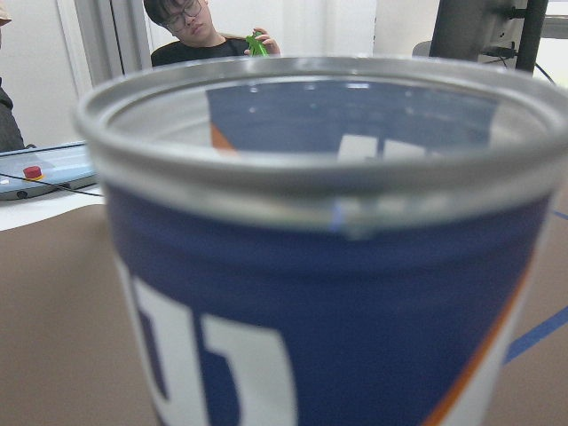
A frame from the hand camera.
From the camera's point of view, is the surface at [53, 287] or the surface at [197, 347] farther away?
The surface at [53, 287], by depth.
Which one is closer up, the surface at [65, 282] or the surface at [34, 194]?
The surface at [65, 282] is in front.
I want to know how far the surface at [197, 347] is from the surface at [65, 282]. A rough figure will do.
It's about 27 centimetres.
